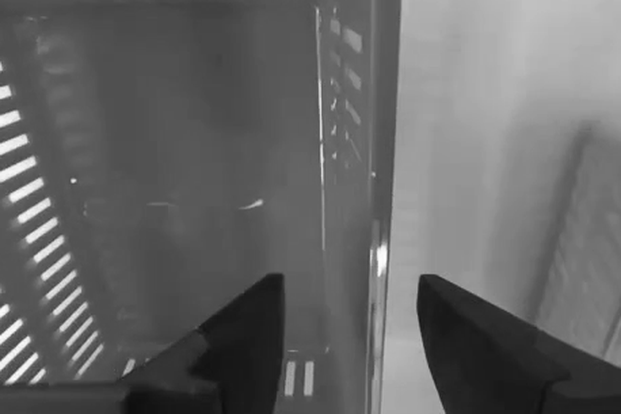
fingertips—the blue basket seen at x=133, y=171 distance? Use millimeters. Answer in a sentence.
I estimate 87 millimetres.
